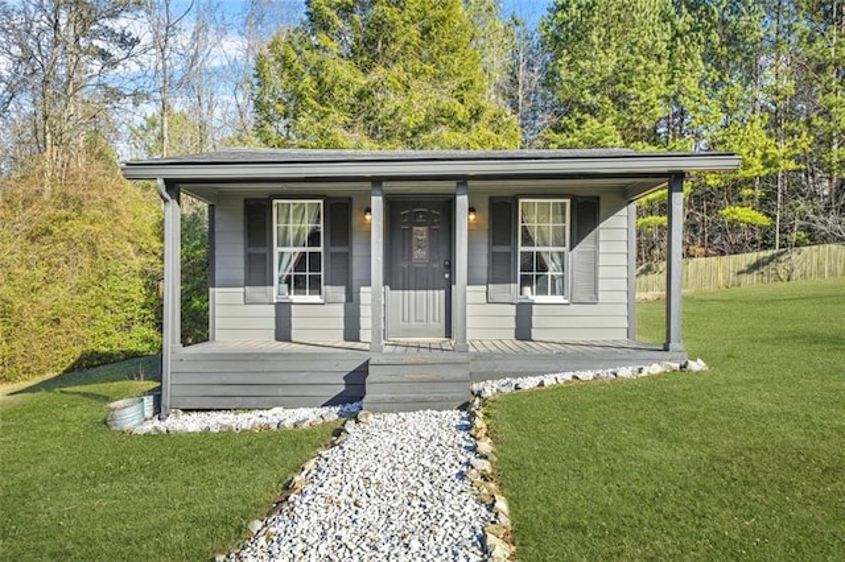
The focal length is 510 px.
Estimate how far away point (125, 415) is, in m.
4.730
